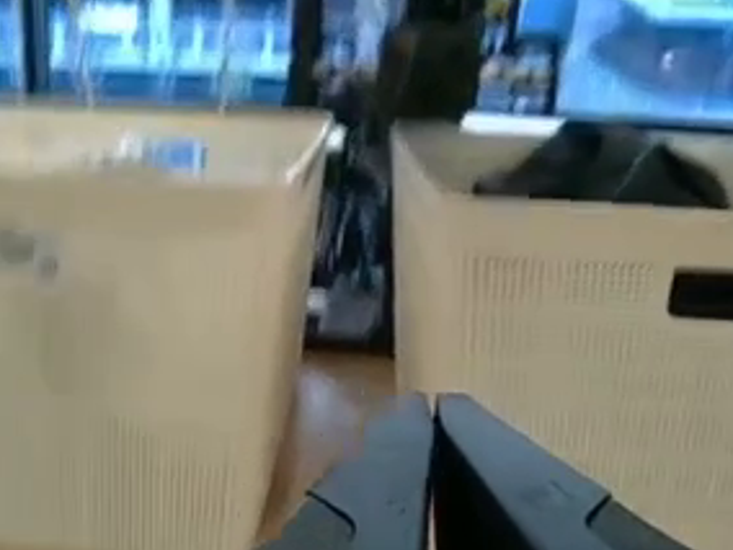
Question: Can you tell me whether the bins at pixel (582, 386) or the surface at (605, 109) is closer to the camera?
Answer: Of the bins at pixel (582, 386) and the surface at (605, 109), the camera is closer to the bins at pixel (582, 386).

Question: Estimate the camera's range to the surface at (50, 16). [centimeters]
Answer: The depth of the surface at (50, 16) is 346.8 centimeters.

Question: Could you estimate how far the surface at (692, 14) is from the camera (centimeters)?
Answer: From the lens, the surface at (692, 14) is about 351.5 centimeters away.

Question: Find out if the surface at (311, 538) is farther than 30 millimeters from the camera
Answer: Yes

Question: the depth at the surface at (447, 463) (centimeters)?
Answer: Seen from the camera, the surface at (447, 463) lies at a depth of 9.0 centimeters.

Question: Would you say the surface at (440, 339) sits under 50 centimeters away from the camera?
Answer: Yes

